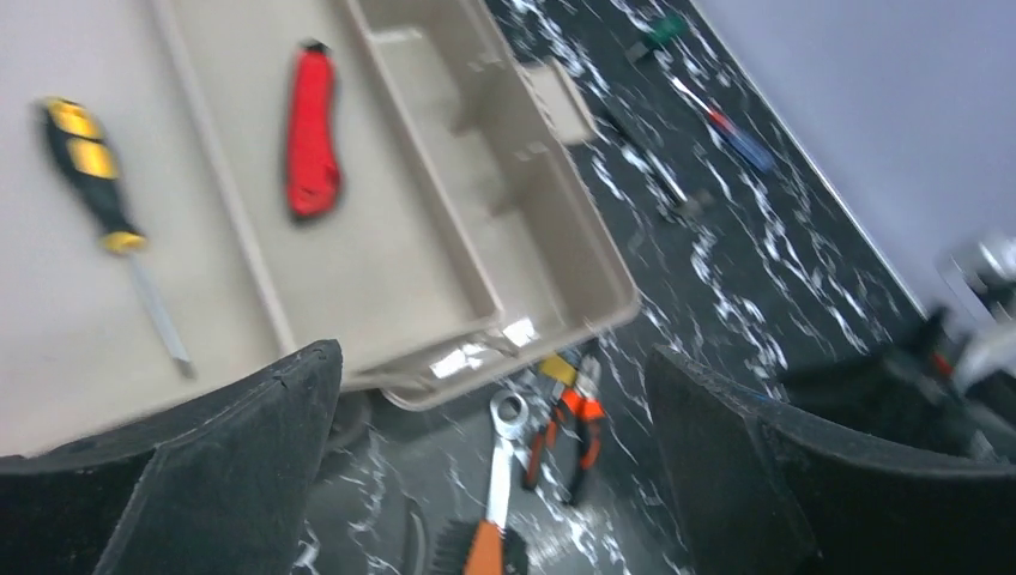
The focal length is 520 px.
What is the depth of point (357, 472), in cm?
42.6
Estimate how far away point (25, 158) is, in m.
0.258
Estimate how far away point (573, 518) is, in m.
0.453
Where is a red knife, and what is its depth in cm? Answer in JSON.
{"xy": [312, 132], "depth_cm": 35.7}
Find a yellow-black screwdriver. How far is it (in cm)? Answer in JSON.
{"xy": [102, 179], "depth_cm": 25.3}
